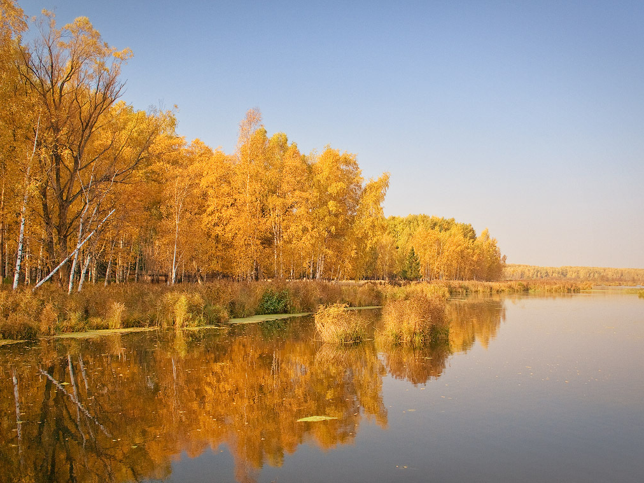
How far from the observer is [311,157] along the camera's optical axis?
1691 inches

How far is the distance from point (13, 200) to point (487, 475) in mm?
22235

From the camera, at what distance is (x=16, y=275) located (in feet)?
61.9

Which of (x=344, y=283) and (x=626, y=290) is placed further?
(x=626, y=290)

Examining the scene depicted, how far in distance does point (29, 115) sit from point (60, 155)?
2685 mm

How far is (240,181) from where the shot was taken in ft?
113

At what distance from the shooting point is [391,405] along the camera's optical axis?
9.26 m

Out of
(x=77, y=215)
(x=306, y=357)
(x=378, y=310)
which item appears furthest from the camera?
(x=378, y=310)

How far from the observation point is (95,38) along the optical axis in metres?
22.8

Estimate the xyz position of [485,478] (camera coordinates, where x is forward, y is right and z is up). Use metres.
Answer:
(6.05, 1.99, -2.88)

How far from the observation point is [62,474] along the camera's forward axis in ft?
19.1

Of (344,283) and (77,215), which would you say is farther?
(344,283)

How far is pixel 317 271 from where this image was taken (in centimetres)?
3762

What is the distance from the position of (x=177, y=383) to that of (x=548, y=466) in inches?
285

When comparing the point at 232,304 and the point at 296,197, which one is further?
the point at 296,197

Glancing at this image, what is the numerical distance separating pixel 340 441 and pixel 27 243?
21.8 metres

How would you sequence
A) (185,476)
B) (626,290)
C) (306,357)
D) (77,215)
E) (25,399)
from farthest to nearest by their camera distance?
(626,290), (77,215), (306,357), (25,399), (185,476)

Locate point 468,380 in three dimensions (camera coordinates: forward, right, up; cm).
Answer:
(1145, 338, -320)

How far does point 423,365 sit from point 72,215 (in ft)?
73.9

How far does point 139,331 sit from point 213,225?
16989mm

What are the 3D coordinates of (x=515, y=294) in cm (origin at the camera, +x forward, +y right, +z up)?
(5153, 2002, -554)

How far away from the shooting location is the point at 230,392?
9.87 meters

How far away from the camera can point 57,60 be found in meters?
21.6
